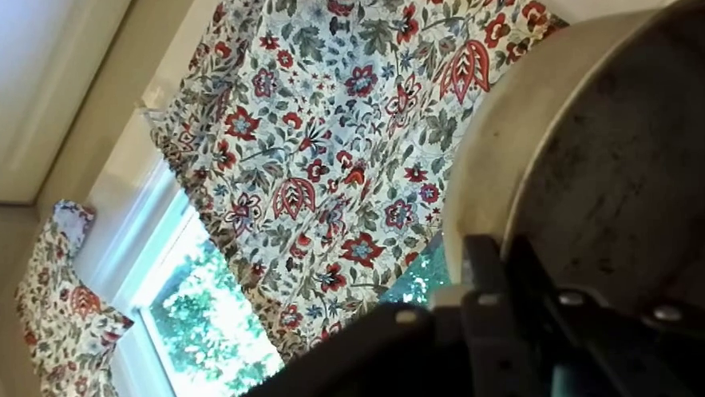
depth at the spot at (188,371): 99.4 centimetres.
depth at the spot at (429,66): 57.1 centimetres.
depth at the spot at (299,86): 67.7 centimetres.
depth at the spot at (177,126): 87.8 centimetres.
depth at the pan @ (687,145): 22.0 centimetres.
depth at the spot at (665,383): 8.8 centimetres.
